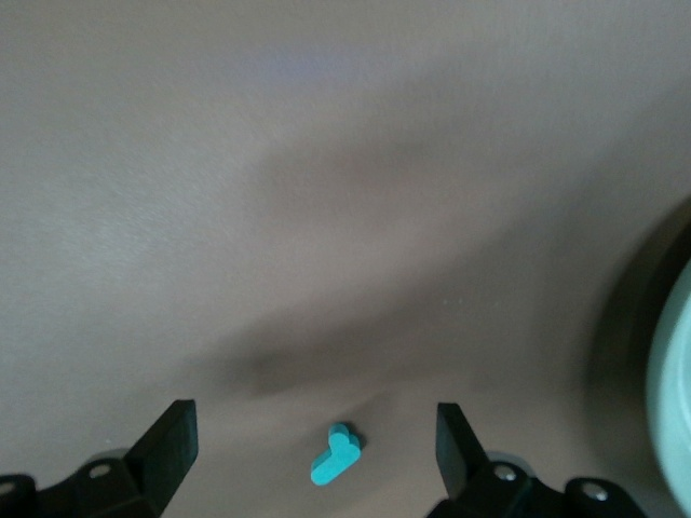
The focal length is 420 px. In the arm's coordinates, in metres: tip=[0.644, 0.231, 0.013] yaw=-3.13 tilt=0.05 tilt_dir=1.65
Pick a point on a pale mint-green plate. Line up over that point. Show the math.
Pale mint-green plate: pixel (667, 389)
Going straight down, the gripper lands at: (322, 393)
Offset right in the picture ≈ 0.132 m
Offset up in the picture ≈ 0.010 m
Picture right, in the arm's axes = (cos(yaw), sin(yaw)) = (cos(-3.13), sin(-3.13)) = (-1.000, -0.012)
Picture up, in the arm's axes = (-sin(yaw), cos(yaw)) = (0.012, -1.000)
Move = offset right × picture right + offset up × picture up = 0.132 × (-1.000, -0.012) + 0.010 × (0.012, -1.000) = (-0.132, -0.012) m
Goal = tip + move = (0.644, 0.231) + (-0.132, -0.012) = (0.512, 0.219) m
Distance to move = √((-0.132)² + (-0.012)²) = 0.133 m
Already lined up (within 0.02 m)? 0.133 ≥ 0.02, so no
